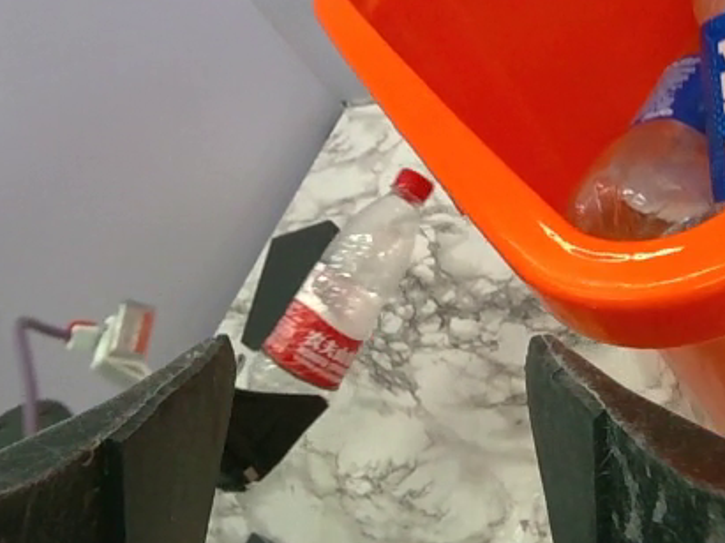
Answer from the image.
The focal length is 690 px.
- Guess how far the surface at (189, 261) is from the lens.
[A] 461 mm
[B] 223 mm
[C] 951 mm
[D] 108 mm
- C
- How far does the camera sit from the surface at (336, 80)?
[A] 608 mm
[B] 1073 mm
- B
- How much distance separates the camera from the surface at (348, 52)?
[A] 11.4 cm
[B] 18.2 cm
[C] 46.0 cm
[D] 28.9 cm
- D
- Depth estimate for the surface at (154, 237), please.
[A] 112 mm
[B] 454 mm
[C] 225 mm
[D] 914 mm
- D
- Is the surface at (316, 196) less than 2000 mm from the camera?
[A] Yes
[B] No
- A
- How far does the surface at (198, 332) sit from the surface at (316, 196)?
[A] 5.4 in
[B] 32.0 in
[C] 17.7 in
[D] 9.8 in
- D
